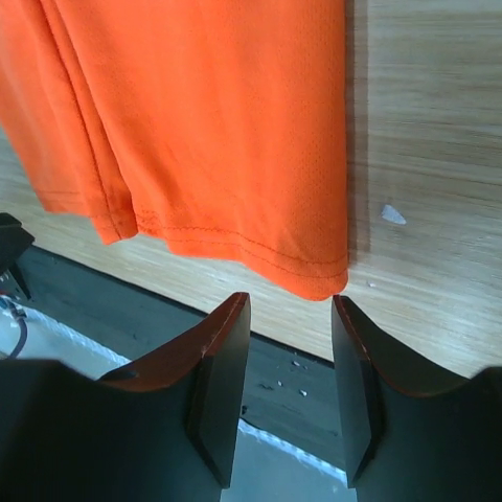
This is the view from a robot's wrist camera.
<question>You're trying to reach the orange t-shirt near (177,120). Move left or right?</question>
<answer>left</answer>
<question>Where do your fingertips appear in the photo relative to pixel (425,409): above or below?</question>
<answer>above</answer>
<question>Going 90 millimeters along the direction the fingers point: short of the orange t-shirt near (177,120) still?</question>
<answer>nope</answer>
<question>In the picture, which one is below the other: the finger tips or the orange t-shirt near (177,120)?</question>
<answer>the finger tips</answer>
